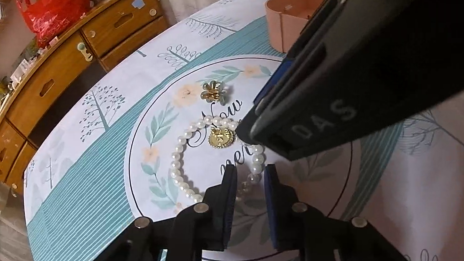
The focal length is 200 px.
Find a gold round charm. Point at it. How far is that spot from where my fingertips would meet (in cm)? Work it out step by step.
Where the fingertips would meet: at (251, 169), depth ≈ 13.1 cm
Gold round charm: at (220, 138), depth ≈ 16.5 cm
Ahead = object depth − fingertip depth = 16.5 − 13.1 = 3.4 cm
Right of the fingertips ≈ -2.6 cm
Down from the fingertips ≈ -1.8 cm
Distance = √(ahead² + right² + down²) = √(3.4² + (-2.6)² + (-1.8)²) = 4.6 cm
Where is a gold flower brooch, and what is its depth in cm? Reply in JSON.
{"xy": [214, 91], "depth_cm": 19.6}
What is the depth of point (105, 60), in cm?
65.8
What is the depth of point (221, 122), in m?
0.174
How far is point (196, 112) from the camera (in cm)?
18.8
